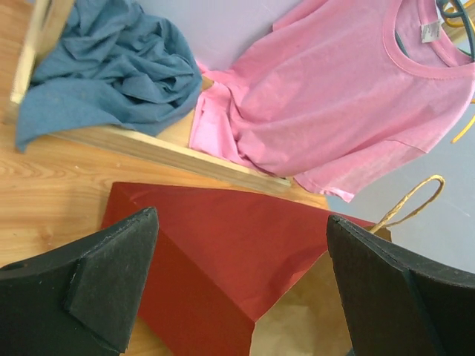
Input: Side offset from my fingertips to the paper bag @ (233,250)? (Unit: mm)
Output: Left by 8 mm
Input: fingers to the blue-grey cloth @ (121,68) how far
(Unit: mm)
Output: Approx. 424 mm
